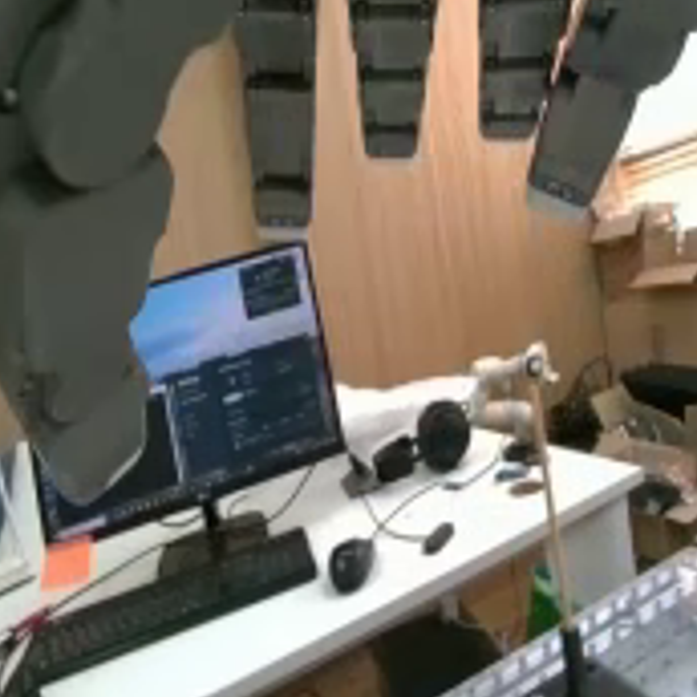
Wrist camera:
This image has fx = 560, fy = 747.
Input: Work out how far the spot at pixel [297, 253] is from the camera's viewpoint.
Output: About 1.10 meters.
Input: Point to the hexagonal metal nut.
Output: Can't see any hexagonal metal nut.
Input: distance from camera to the spot at pixel [545, 237]?
Output: About 3.32 meters.
Input: Can the camera see the slim black plastic keyboard right now? Yes or no?
Output: Yes.
